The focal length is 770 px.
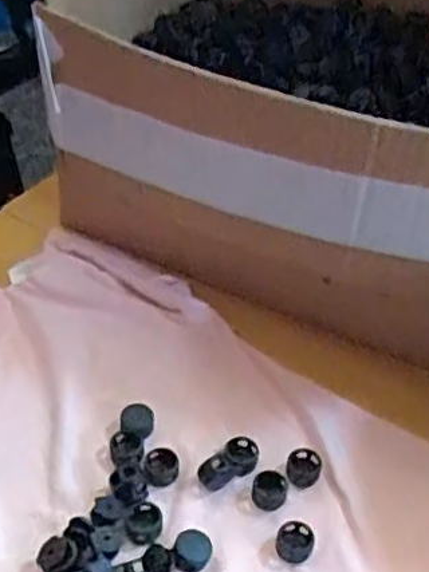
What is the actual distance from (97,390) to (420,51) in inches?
12.37

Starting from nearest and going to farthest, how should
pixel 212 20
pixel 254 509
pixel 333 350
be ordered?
pixel 254 509, pixel 333 350, pixel 212 20

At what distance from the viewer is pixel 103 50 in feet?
1.258

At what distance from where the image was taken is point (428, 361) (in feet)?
1.425

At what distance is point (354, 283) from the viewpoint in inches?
16.21

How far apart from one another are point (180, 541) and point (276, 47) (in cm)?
34.7

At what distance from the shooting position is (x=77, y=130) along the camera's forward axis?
17.07 inches

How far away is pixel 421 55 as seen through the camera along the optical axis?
523 mm

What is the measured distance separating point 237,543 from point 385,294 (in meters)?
0.151

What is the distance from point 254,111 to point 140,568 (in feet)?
0.703

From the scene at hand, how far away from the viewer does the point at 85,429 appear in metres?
0.388

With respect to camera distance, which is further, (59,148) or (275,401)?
(59,148)

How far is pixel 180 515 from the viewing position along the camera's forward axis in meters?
0.357

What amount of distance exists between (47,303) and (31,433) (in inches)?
3.53

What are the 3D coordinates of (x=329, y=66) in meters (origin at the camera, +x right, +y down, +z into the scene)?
(0.079, -0.150, 0.534)

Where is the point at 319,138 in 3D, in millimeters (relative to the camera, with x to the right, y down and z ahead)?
(48, -68, 357)

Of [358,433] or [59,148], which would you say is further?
[59,148]

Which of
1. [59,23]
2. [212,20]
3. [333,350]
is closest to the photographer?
[59,23]

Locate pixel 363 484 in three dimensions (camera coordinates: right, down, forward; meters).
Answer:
(0.074, 0.098, 0.373)

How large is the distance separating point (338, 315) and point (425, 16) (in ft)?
0.729

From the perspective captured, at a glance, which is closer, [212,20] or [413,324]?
[413,324]

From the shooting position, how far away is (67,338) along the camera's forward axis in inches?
16.90

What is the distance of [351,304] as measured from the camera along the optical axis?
1.391 feet
